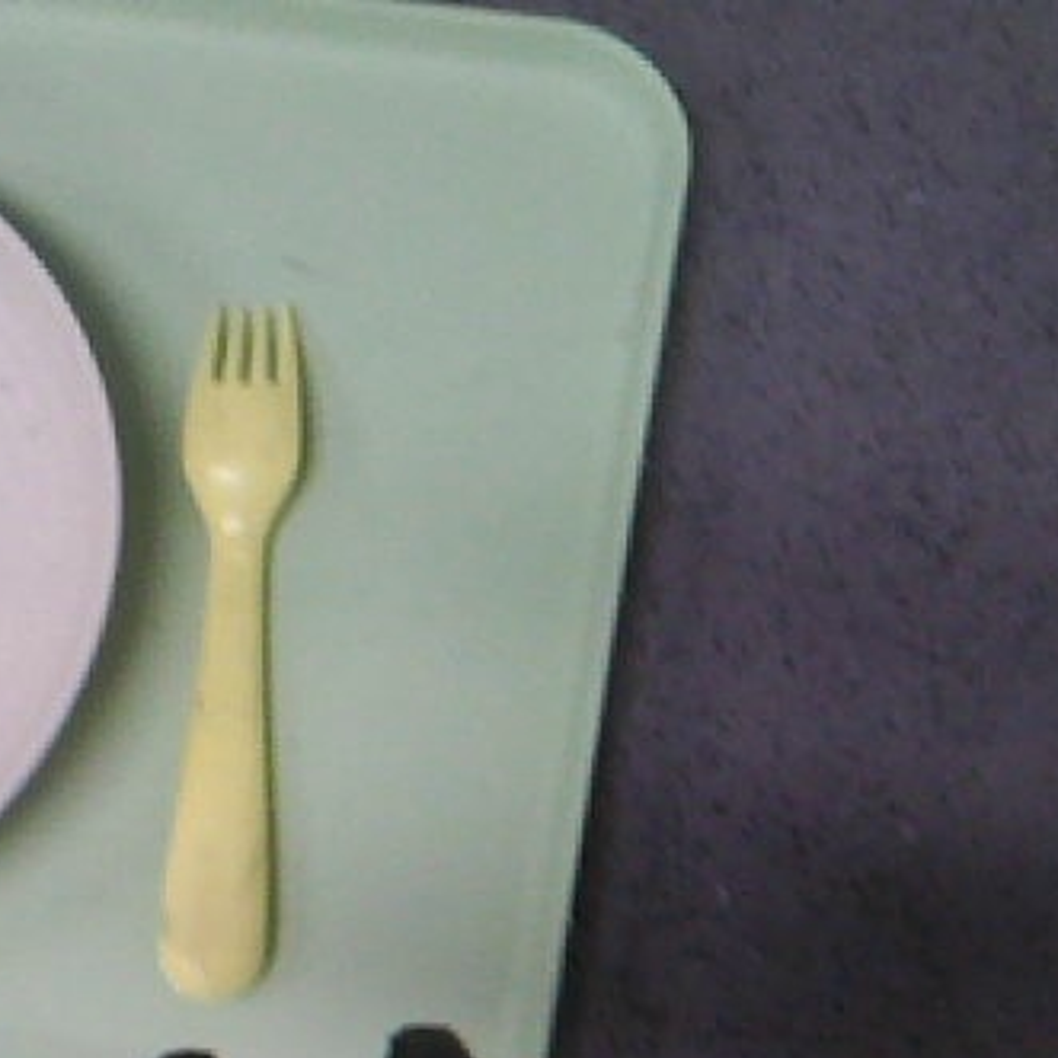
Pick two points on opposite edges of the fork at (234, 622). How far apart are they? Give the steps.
Actual size ≈ 15.4 cm
Opposite edges: (218, 999), (248, 313)
Size in the image = √((248 - 218)² + (999 - 313)²) = 687 px
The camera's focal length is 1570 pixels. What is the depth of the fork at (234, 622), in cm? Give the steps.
Depth = focal length × actual size / size in the image = 1570 × 15.4 / 687 = 35.2 cm
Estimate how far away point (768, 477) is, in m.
0.348
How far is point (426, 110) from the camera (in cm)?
36.7
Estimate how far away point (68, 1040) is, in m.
0.327
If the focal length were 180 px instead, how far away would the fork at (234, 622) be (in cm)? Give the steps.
Depth = focal length × actual size / size in the image = 180 × 15.4 / 687 = 4.0 cm
